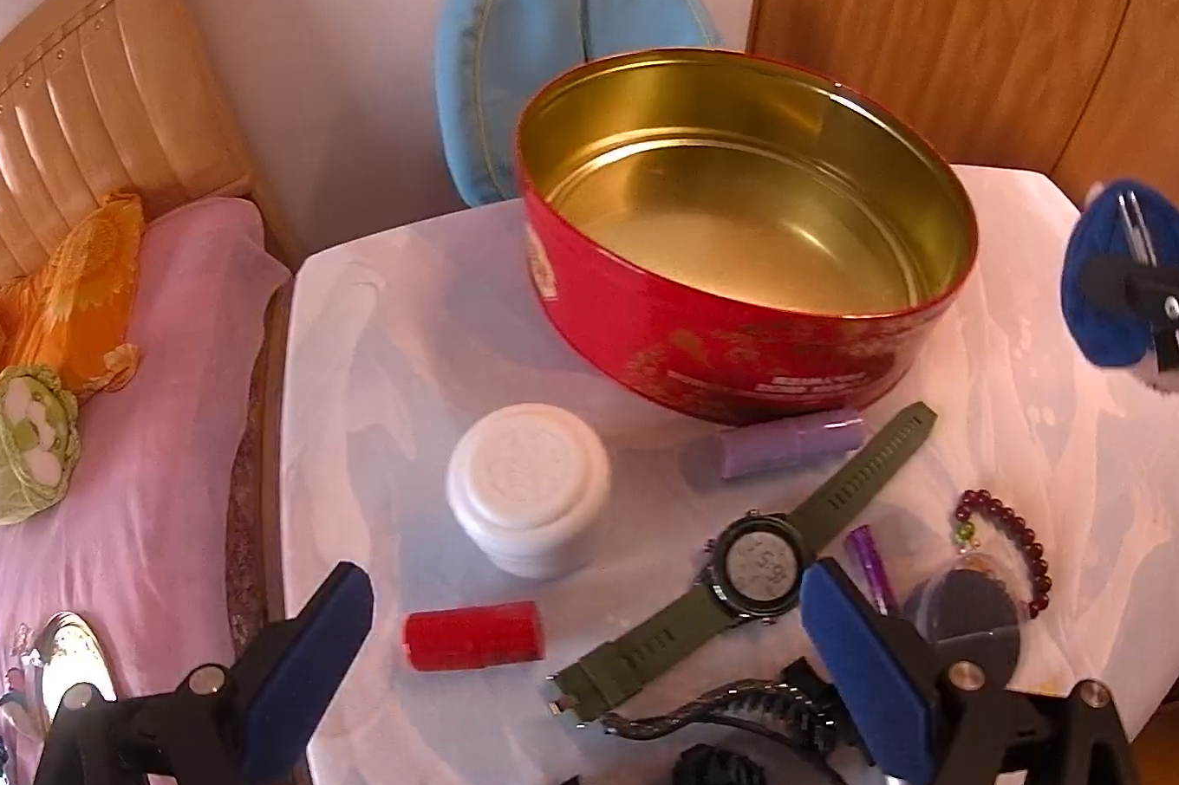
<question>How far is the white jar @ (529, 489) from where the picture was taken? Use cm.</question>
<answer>Roughly 18.1 cm from the viewpoint.</answer>
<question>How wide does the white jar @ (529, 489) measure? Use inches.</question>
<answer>Something like 2.3 in.</answer>
